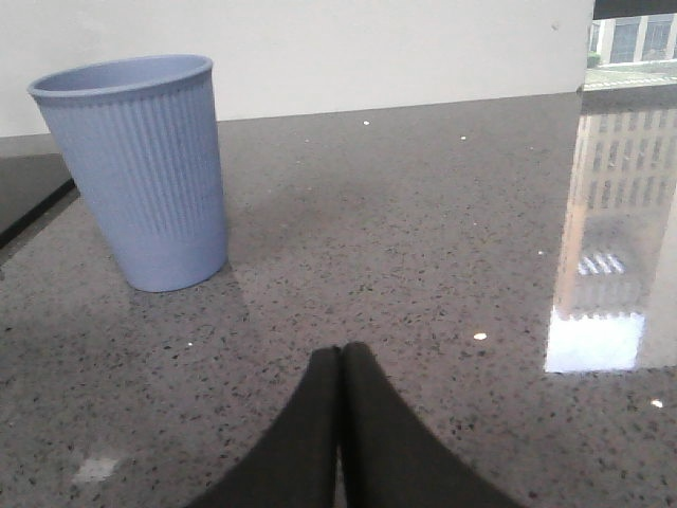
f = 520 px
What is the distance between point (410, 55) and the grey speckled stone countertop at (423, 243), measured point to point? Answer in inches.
12.4 inches
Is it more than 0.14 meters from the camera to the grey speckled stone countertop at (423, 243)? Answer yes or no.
Yes
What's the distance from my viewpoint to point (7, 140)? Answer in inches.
22.3 inches
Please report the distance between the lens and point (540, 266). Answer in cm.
26.6 centimeters
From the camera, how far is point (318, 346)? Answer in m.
0.224 meters
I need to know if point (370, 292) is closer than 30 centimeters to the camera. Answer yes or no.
Yes
